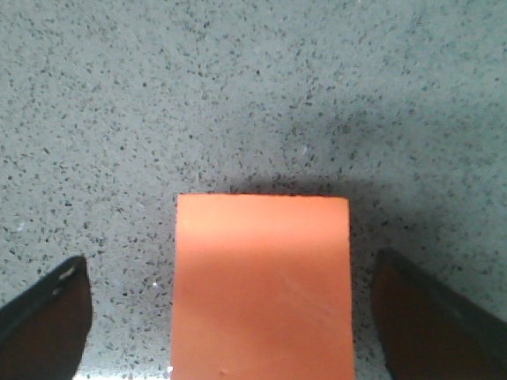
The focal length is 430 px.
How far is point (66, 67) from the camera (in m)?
0.234
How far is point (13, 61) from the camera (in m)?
0.235
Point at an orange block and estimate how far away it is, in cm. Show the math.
Position in the image: (263, 317)
Edges: (174, 291), (350, 291)
Size in pixels = 350 - 174 = 176 px
Actual size: about 5.8 cm
Depth = focal length * actual size / size in pixels = 430 * 5.8 / 176 = 14.2 cm
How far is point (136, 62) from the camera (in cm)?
23.3
